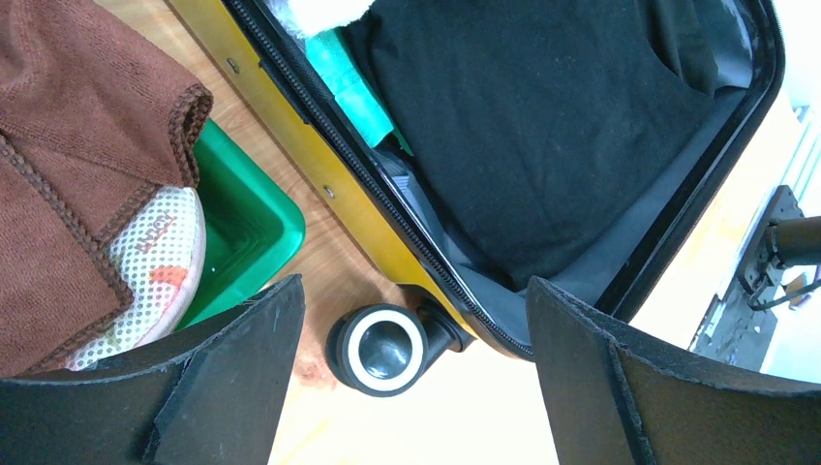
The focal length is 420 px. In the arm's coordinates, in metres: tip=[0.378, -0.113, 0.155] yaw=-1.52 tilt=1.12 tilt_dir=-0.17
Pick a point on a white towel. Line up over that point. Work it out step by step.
White towel: at (312, 19)
Going straight down, the gripper lands at: (322, 298)
Gap right in the picture ≈ -0.038 m
Gap up in the picture ≈ 0.108 m
Picture right, in the arm's axes = (cos(yaw), sin(yaw)) = (cos(-1.52), sin(-1.52)) = (0.051, -0.999)
Picture up, in the arm's axes = (-sin(yaw), cos(yaw)) = (0.999, 0.051)
Move = gap right * picture right + gap up * picture up = -0.038 * (0.051, -0.999) + 0.108 * (0.999, 0.051) = (0.106, 0.043) m
Target = tip + move = (0.378, -0.113) + (0.106, 0.043) = (0.484, -0.070) m
Distance to move = sqrt(0.106^2 + 0.043^2) = 0.114 m
Lined up before moving (within 0.02 m)? 0.114 >= 0.02, so no
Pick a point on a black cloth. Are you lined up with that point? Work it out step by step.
Black cloth: at (545, 113)
Going straight down, the gripper lands at: (322, 298)
Gap right in the picture ≈ 0.135 m
Gap up in the picture ≈ 0.129 m
Picture right, in the arm's axes = (cos(yaw), sin(yaw)) = (cos(-1.52), sin(-1.52)) = (0.051, -0.999)
Picture up, in the arm's axes = (-sin(yaw), cos(yaw)) = (0.999, 0.051)
Move = gap right * picture right + gap up * picture up = 0.135 * (0.051, -0.999) + 0.129 * (0.999, 0.051) = (0.136, -0.128) m
Target = tip + move = (0.378, -0.113) + (0.136, -0.128) = (0.514, -0.241) m
Distance to move = sqrt(0.136^2 + (-0.128)^2) = 0.187 m
Lined up (within 0.02 m)? 0.187 >= 0.02, so no
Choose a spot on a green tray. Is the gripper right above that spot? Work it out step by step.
Green tray: at (255, 220)
Going straight down, the gripper lands at: (322, 298)
Gap right in the picture ≈ -0.048 m
Gap up in the picture ≈ 0.038 m
Picture right, in the arm's axes = (cos(yaw), sin(yaw)) = (cos(-1.52), sin(-1.52)) = (0.051, -0.999)
Picture up, in the arm's axes = (-sin(yaw), cos(yaw)) = (0.999, 0.051)
Move = gap right * picture right + gap up * picture up = -0.048 * (0.051, -0.999) + 0.038 * (0.999, 0.051) = (0.036, 0.050) m
Target = tip + move = (0.378, -0.113) + (0.036, 0.050) = (0.414, -0.063) m
Distance to move = sqrt(0.036^2 + 0.050^2) = 0.062 m
Lined up (within 0.02 m)? 0.062 >= 0.02, so no
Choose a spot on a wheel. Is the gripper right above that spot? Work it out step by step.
Wheel: at (378, 339)
Going straight down, the gripper lands at: (322, 298)
Gap right in the picture ≈ 0.024 m
Gap up in the picture ≈ -0.025 m
Picture right, in the arm's axes = (cos(yaw), sin(yaw)) = (cos(-1.52), sin(-1.52)) = (0.051, -0.999)
Picture up, in the arm's axes = (-sin(yaw), cos(yaw)) = (0.999, 0.051)
Move = gap right * picture right + gap up * picture up = 0.024 * (0.051, -0.999) + (-0.025) * (0.999, 0.051) = (-0.024, -0.025) m
Target = tip + move = (0.378, -0.113) + (-0.024, -0.025) = (0.354, -0.138) m
Distance to move = sqrt((-0.024)^2 + (-0.025)^2) = 0.035 m
Lined up (within 0.02 m)? 0.035 >= 0.02, so no
